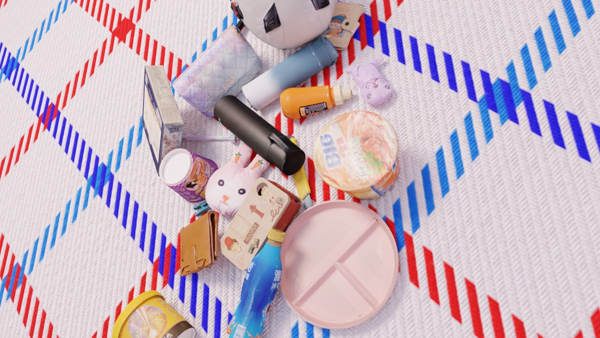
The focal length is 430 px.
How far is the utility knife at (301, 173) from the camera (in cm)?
88.0
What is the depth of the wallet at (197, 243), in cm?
86.8
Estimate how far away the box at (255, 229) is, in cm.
84.2
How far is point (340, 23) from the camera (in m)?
0.952
